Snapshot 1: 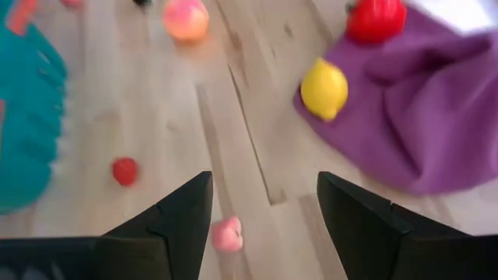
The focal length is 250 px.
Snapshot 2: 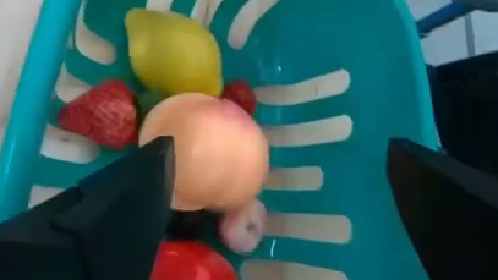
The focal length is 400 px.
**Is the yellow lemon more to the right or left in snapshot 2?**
Left

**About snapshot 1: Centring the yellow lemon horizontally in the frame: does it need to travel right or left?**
Left

